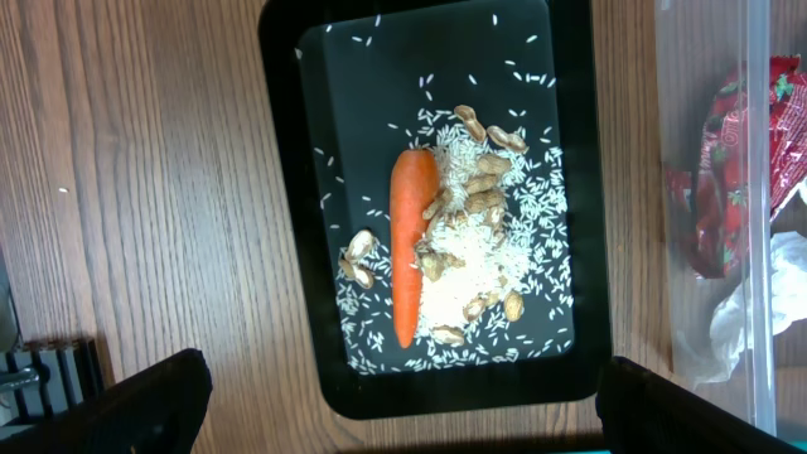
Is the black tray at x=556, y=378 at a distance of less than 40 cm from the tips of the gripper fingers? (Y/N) Y
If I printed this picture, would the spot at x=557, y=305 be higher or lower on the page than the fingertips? higher
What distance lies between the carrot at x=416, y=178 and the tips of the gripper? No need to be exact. around 17 cm
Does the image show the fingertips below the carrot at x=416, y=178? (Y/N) Y
